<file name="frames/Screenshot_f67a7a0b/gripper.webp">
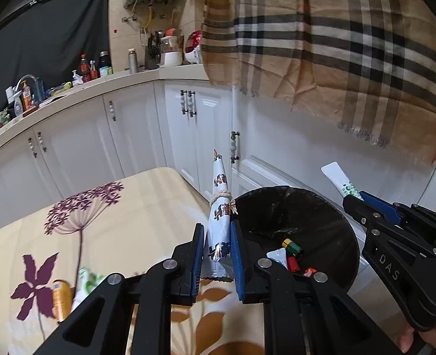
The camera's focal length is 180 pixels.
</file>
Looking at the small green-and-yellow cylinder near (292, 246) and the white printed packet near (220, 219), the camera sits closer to the white printed packet.
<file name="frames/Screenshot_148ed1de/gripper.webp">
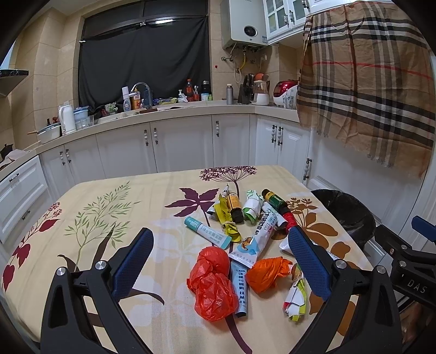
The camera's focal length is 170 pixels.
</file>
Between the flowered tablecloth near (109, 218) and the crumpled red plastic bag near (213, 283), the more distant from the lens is the flowered tablecloth.
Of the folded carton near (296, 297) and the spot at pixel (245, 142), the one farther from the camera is the spot at pixel (245, 142).
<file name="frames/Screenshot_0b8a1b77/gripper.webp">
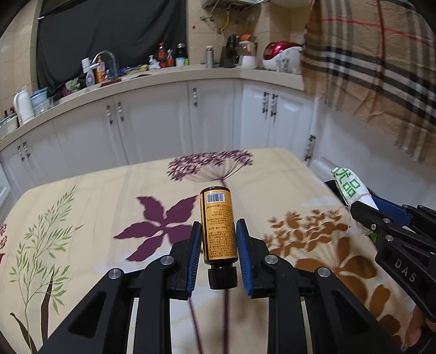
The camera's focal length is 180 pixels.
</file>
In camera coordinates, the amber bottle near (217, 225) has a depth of 11.2 centimetres.
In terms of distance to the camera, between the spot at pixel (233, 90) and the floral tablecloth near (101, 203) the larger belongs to the spot at pixel (233, 90).
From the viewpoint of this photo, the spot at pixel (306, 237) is 19.2 centimetres away.
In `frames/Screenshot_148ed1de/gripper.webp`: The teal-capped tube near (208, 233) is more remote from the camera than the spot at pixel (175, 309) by 11.0 centimetres.
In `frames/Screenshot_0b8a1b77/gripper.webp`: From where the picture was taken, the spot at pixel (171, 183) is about 29.0 centimetres away.
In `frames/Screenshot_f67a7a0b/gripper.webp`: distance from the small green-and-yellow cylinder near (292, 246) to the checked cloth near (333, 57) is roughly 39.0 centimetres
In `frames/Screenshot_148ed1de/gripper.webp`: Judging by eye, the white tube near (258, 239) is 22.6 centimetres from the camera.
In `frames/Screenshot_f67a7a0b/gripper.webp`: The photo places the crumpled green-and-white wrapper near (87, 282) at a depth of 13.4 centimetres.
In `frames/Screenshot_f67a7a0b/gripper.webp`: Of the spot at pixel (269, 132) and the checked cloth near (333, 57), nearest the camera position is the checked cloth near (333, 57).
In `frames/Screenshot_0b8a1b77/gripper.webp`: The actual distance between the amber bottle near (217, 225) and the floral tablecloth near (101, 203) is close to 24.2 centimetres.
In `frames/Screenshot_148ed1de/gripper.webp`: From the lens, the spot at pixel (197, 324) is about 13.7 centimetres away.
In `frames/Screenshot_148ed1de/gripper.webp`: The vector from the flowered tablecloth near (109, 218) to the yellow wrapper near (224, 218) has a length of 25.2 centimetres.
